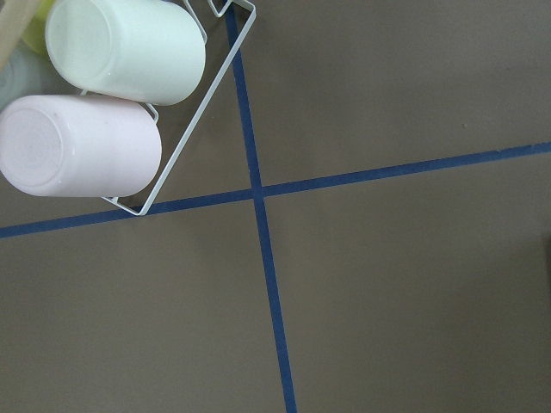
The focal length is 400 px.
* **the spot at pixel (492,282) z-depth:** 0.377 m
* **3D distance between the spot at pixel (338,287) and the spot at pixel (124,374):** 0.218 m
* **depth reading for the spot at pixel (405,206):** 0.381 m
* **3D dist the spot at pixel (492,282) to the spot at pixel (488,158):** 0.118 m
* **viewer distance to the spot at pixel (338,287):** 0.379 m
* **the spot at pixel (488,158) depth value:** 0.382 m
